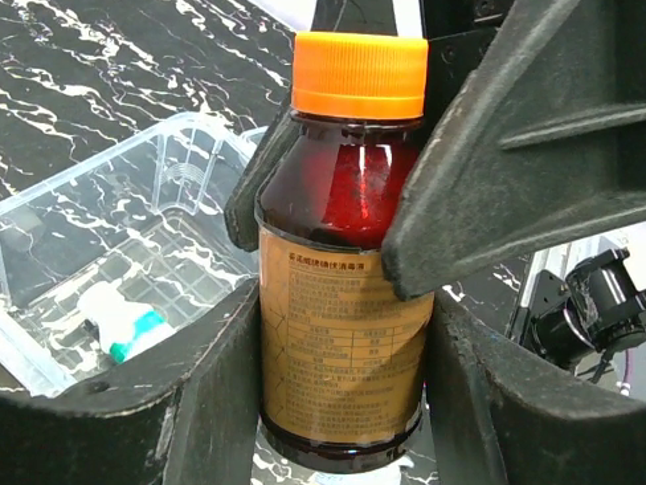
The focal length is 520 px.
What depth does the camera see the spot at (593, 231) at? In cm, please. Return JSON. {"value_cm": 11}
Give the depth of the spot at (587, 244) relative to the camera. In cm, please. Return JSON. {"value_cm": 71}
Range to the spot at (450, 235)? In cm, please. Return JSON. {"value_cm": 10}
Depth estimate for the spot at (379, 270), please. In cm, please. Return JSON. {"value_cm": 10}
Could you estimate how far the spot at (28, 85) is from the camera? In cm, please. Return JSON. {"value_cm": 53}
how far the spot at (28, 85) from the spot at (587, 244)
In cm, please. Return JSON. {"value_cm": 71}
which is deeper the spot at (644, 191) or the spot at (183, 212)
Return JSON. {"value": "spot at (183, 212)"}
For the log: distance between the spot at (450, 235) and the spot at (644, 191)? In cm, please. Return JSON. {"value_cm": 6}
